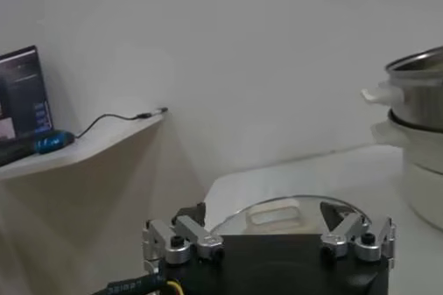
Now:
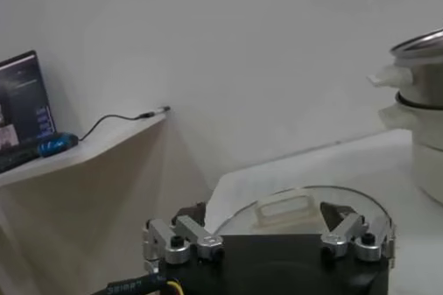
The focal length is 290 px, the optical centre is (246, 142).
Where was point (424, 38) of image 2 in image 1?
[419, 56]
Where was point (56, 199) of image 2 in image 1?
[50, 193]
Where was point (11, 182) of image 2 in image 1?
[6, 178]
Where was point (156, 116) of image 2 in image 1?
[153, 117]
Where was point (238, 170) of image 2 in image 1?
[233, 174]
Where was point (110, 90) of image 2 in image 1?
[109, 89]
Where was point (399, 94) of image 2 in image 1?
[391, 111]
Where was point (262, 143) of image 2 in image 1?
[257, 148]
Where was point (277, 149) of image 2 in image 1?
[272, 155]
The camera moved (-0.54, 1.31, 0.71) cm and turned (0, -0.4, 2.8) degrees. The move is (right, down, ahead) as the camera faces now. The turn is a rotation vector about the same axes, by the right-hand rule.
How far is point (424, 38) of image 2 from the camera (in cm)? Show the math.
Match in image 1: (419, 56)
Lens distortion: small
Without the rotation = (419, 56) rotated by (0, 0.4, -2.8) degrees = (417, 47)
Disparity in y = 47 − 38 = 9 px, too small to triangulate
Estimated depth ≈ 46.7 cm
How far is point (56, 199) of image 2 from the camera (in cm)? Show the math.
Match in image 1: (50, 193)
Lens distortion: small
Without the rotation = (50, 193) rotated by (0, 0.4, -2.8) degrees = (56, 202)
Disparity in y = 202 − 199 = 3 px, too small to triangulate
Estimated depth ≈ 88.2 cm
